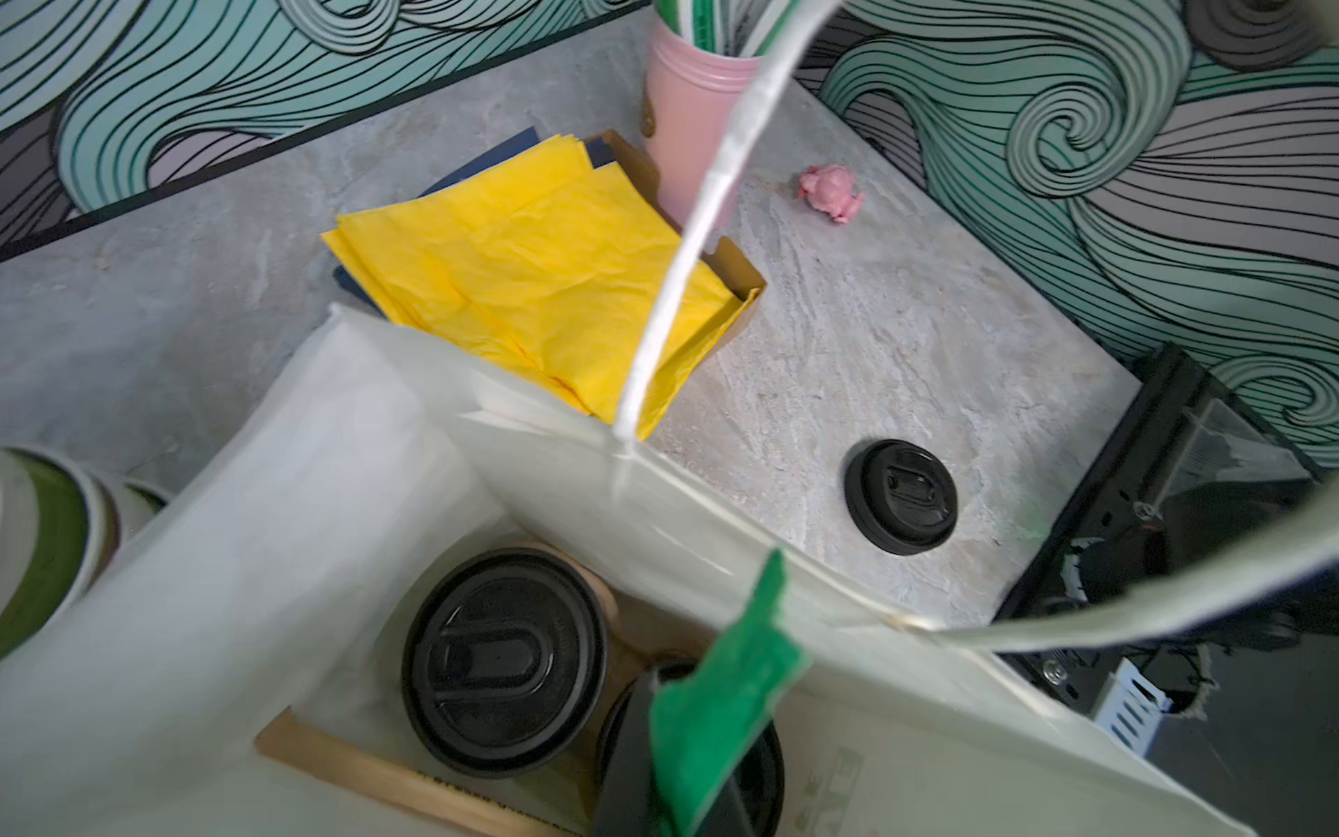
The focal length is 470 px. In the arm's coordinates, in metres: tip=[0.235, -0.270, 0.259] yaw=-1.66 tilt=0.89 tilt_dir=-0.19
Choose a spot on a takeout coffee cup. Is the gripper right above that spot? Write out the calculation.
Takeout coffee cup: at (503, 660)
Going straight down, the gripper lands at: (609, 670)
Gap right in the image ≈ -0.050 m
Gap up in the image ≈ 0.007 m
Image right, in the arm's axes = (cos(yaw), sin(yaw)) = (cos(-1.66), sin(-1.66)) = (-0.089, -0.996)
Image up, in the arm's axes = (-sin(yaw), cos(yaw)) = (0.996, -0.089)
Move = gap right * image right + gap up * image up = -0.050 * (-0.089, -0.996) + 0.007 * (0.996, -0.089) = (0.011, 0.049) m
New position = tip + move = (0.235, -0.270) + (0.011, 0.049) = (0.246, -0.221) m
Distance to move = sqrt(0.011^2 + 0.049^2) = 0.050 m
Lined up (within 0.02 m)? 0.050 >= 0.02, so no
